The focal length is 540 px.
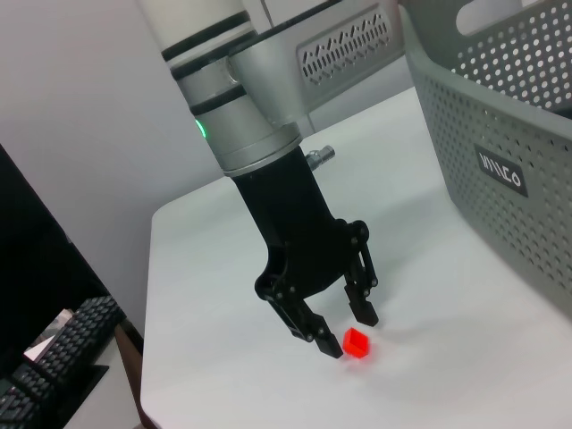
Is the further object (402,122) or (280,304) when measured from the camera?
(402,122)

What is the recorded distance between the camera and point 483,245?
459mm

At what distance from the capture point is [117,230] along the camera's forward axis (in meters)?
0.832

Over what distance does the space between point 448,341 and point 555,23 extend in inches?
12.50

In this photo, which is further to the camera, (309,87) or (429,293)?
(429,293)

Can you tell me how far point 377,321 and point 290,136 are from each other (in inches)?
6.89

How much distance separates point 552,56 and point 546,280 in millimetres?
265

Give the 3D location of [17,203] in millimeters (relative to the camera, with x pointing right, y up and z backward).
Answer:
(-419, 20, -835)

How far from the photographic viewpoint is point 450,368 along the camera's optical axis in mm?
369

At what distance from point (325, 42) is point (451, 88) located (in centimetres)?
9.3

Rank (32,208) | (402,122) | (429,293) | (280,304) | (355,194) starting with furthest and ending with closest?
1. (32,208)
2. (402,122)
3. (355,194)
4. (429,293)
5. (280,304)

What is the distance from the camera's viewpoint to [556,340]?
1.166ft

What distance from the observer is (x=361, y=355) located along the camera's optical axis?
405 mm

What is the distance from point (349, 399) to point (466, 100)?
216mm

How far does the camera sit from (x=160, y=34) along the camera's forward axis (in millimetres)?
295

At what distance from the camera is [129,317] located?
0.894 meters

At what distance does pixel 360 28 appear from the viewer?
0.302m

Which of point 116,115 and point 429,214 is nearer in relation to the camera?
point 429,214

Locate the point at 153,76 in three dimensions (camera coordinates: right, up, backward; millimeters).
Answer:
(-190, 193, -746)

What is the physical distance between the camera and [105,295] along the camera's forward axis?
106.1 cm

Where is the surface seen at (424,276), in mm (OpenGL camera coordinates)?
(112, -50, -455)

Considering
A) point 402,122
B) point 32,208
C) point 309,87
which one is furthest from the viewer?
point 32,208

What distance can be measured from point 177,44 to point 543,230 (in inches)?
9.24
